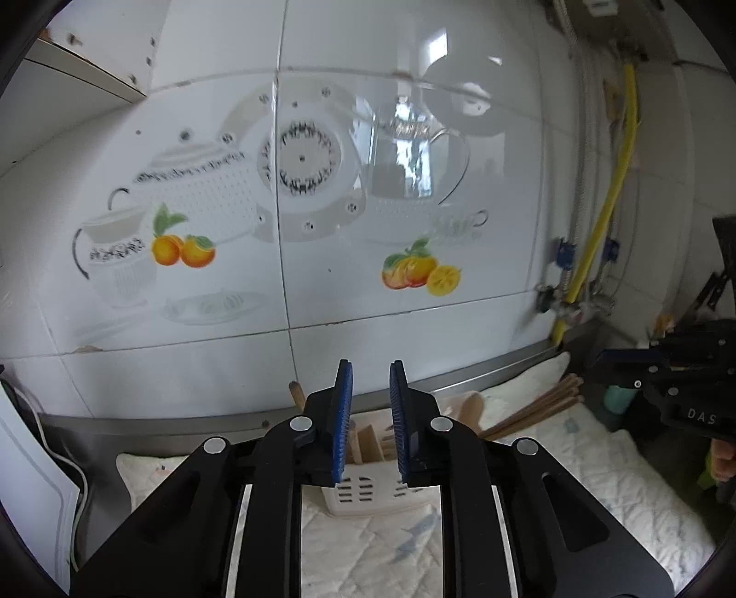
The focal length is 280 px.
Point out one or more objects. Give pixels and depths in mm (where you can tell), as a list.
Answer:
- tiled wall (414,322): 330 mm
- quilted mat (598,465)
- caddy (368,490): 248 mm
- wooden spoon (469,407): 304 mm

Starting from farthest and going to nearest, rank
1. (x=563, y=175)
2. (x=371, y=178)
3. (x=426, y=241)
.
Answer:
(x=563, y=175), (x=426, y=241), (x=371, y=178)

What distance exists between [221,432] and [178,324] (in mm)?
142

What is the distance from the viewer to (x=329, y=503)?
0.258m

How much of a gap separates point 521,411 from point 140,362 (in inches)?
16.35

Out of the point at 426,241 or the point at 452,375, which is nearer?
the point at 426,241

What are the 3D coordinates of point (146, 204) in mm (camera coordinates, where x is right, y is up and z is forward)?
(-198, 82, 183)

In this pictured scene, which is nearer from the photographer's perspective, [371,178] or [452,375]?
[371,178]

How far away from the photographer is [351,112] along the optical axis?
215 millimetres

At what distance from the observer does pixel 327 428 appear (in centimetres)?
8.1

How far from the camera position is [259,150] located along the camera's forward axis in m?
0.204

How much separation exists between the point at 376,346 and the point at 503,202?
0.758ft

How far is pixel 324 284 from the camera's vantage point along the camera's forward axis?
0.895 ft

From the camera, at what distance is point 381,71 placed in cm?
20.4

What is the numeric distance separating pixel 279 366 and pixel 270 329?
49mm

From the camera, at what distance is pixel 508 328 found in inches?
15.65

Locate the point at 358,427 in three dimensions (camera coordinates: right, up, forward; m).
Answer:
(-0.014, -0.140, 0.283)

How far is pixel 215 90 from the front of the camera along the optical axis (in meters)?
0.165
